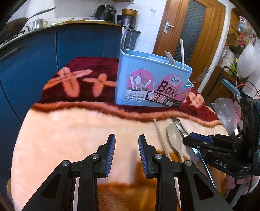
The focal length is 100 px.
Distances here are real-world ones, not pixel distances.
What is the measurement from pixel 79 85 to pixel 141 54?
0.561 feet

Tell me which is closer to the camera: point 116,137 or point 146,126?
point 116,137

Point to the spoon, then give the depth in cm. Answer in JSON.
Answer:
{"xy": [175, 138], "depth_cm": 16.8}

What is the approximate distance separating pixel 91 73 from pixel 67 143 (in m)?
0.236

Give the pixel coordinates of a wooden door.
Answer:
[191, 32]

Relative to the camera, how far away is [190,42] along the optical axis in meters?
0.909

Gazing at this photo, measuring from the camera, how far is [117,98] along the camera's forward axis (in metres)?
0.214

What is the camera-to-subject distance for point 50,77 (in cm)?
45.8

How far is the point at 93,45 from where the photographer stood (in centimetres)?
64.3

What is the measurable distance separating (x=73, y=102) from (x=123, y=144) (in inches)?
5.15

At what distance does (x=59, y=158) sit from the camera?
10.8 centimetres

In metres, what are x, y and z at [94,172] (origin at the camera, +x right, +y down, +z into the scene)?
(-0.025, 0.047, 0.062)

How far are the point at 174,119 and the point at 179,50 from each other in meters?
1.335

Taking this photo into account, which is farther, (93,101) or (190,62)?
(190,62)

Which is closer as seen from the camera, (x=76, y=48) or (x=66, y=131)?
(x=66, y=131)

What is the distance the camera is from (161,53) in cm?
116.4

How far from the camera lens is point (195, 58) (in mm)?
1022

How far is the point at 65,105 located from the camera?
0.579 feet

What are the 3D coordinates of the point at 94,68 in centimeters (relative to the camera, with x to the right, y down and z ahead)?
(-11.6, -14.6, 31.3)
